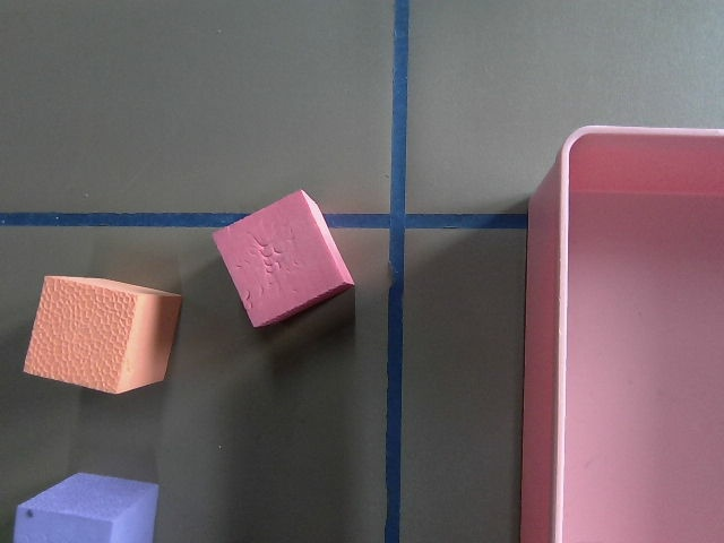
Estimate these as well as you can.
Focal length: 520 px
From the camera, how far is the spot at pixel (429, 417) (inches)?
13.8 inches
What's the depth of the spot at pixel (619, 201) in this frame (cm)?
34.6 centimetres
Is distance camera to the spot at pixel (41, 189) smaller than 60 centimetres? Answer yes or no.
yes
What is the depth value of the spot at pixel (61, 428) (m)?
0.370 metres
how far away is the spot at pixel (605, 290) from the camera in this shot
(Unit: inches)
13.5 inches
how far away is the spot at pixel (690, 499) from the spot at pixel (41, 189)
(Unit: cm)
49.2 centimetres
